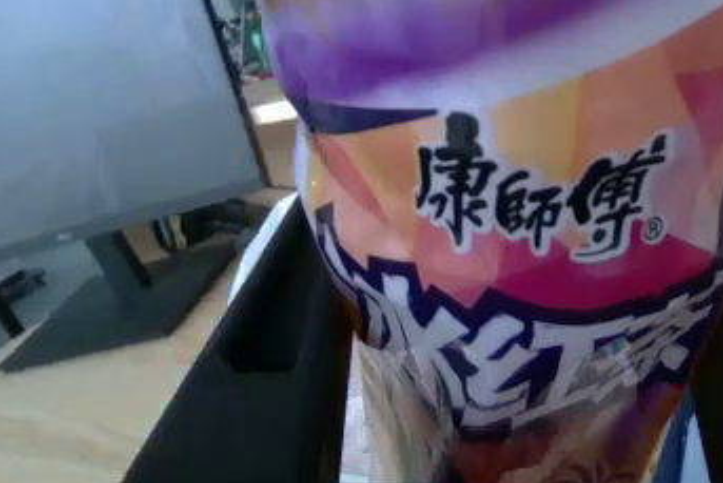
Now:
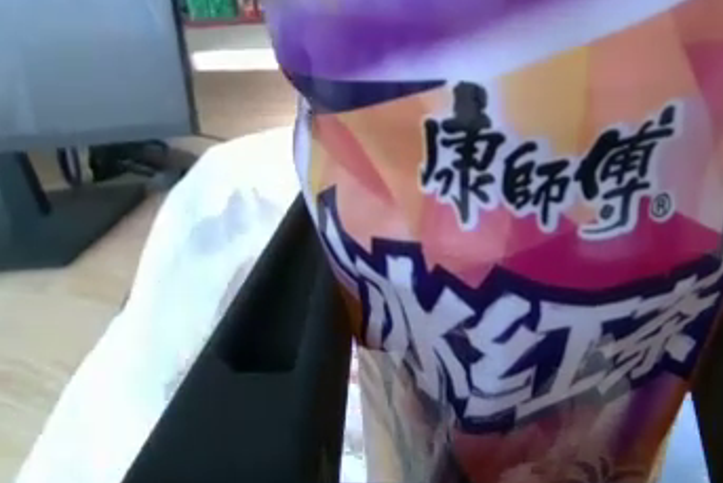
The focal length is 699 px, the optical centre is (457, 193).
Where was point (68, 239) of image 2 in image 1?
[169, 307]
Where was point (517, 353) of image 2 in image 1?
moved
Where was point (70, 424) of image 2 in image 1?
out of view
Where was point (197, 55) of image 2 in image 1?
[258, 110]
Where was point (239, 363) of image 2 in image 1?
on the gripper
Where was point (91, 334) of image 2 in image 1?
hidden
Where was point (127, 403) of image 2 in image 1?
hidden
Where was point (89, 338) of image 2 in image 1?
hidden
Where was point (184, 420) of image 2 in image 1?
on the gripper
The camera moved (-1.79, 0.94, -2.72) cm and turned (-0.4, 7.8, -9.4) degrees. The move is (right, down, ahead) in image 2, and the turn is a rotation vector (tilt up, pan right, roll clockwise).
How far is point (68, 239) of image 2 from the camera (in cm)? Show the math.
Match in image 1: (169, 307)
Lens distortion: small
Without the rotation = (169, 307) rotated by (0.4, -7.8, 9.4) degrees = (35, 250)
Disparity in x = 35 - 68 = -33 px
Pixels from centre = 35 - 457 = -422 px
Depth = (focal length · move right - pixels from centre · move ahead) / disparity = (699 · (-1.79) - (-422) · (-2.72)) / (-33) = (-1251.21 - 1147.84) / (-33) = -2399.05 / (-33) = 72.7 cm
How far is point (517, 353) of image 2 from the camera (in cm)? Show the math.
Match in image 1: it moved, so can't triangulate
Depth ≈ 8.2 cm
